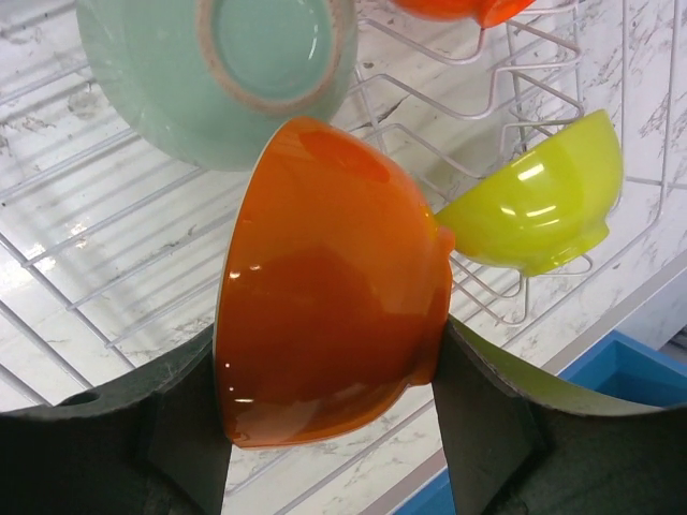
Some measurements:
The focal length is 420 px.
From end to end, how long is the orange-outside bowl at pixel (333, 308) (mm)? Digits only. 91
which of the dish rack and the orange-outside bowl at pixel (333, 308) does the camera see from farther away dish rack
I want to know how far the pale mint bowl at pixel (204, 75) is from the orange-outside bowl at pixel (333, 308). I need it in mm. Digits only. 96
